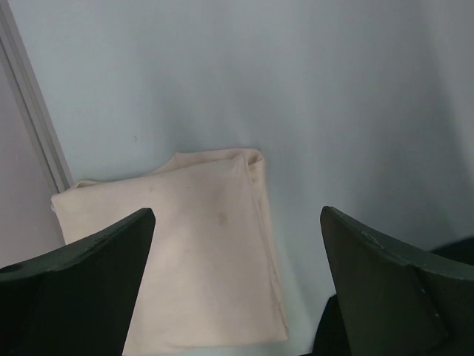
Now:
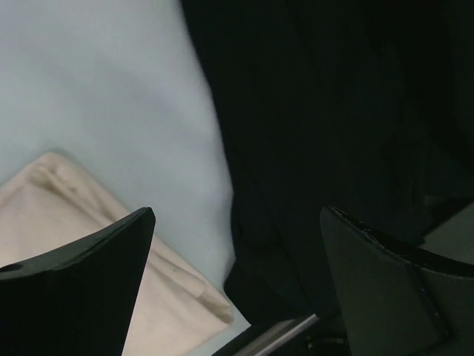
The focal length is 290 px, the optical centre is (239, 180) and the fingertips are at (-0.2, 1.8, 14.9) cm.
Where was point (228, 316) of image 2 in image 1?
[286, 332]
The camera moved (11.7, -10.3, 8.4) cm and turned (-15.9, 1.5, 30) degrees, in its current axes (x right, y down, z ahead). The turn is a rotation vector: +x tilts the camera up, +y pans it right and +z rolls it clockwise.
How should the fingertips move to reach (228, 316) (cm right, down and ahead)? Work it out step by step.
Same point in image 1: (286, 332)
Lens distortion: small
Without the rotation = (286, 332) rotated by (15.9, -1.5, -30) degrees = (319, 206)
Shift in y = 206 - 316 = -110 px
Pixels from centre = 206 - 180 = 26 px
Depth = (focal length * move down - pixels from centre * move ahead) / shift = (290 * (-10.3) - 26 * 8.4) / (-110) = (-2987 - 218.4) / (-110) = -3205.4 / (-110) = 29.1 cm
Right of the camera = (x - centre x) * depth / focal length = (228 - 239) * 29.1 / 290 = -1.1 cm
Down from the camera = (y - centre y) * depth / focal length = (316 - 180) * 29.1 / 290 = 13.6 cm
From the fingertips = (right, down, depth) - fingertips = (-1.1, 13.6, 29.1) - (-0.2, 1.8, 14.9) = (-0.9, 11.8, 14.2) cm
Between the fingers? no
